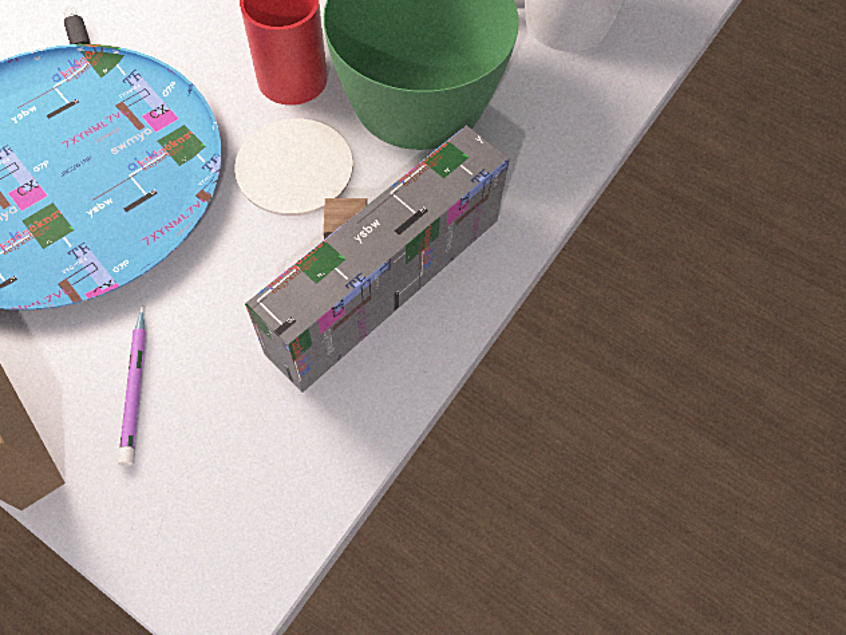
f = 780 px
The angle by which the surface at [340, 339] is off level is 90 degrees.
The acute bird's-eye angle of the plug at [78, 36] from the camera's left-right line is 67 degrees.
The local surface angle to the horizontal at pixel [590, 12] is 87 degrees.
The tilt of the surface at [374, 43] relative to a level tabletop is 74 degrees.
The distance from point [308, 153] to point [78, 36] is 0.25m.
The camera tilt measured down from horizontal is 64 degrees.
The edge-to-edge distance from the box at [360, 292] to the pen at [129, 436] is 0.09m.
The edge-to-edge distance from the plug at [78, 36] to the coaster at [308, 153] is 0.19m.
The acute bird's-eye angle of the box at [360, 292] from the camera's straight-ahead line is 41 degrees.
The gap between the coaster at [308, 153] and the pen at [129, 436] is 0.13m.
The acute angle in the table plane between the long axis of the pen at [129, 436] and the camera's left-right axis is 86 degrees.
